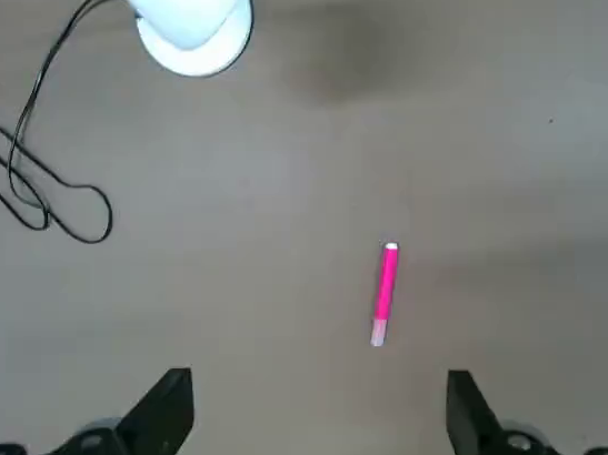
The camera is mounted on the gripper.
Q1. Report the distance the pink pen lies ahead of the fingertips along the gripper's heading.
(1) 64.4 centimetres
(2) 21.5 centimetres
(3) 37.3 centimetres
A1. 3

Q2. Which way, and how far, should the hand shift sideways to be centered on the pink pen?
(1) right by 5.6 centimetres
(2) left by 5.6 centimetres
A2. 1

